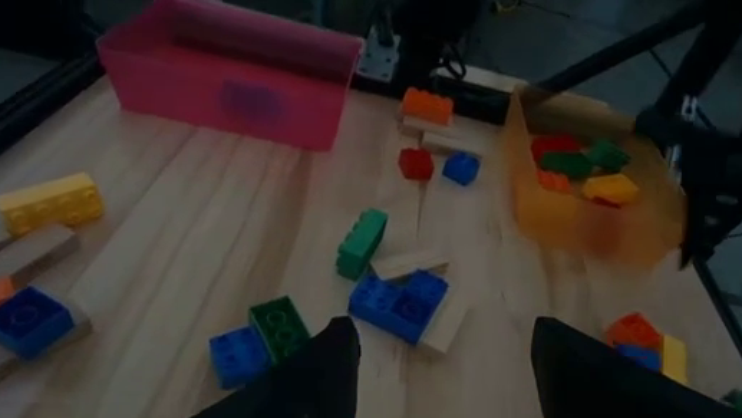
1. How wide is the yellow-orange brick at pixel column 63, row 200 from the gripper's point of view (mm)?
31
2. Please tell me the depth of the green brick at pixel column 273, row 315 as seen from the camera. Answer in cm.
34.0
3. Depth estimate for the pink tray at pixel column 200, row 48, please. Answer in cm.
61.7
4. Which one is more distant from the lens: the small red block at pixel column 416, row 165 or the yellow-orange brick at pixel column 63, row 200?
small red block
